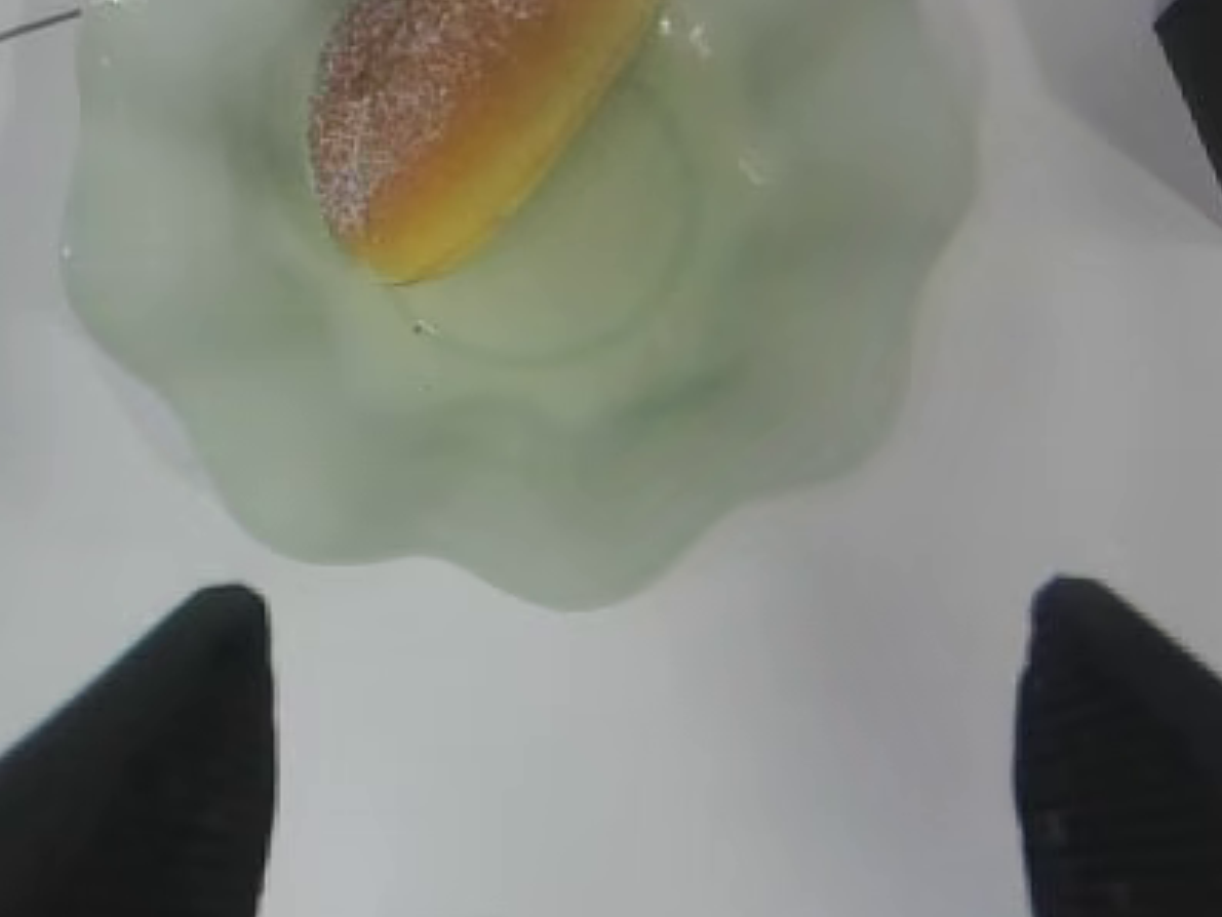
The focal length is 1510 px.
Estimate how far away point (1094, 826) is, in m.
0.10
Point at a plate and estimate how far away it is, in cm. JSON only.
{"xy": [672, 343], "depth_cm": 40.9}
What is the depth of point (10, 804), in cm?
8.6
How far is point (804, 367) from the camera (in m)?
0.38
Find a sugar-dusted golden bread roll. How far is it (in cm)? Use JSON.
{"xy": [481, 41], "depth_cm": 35.9}
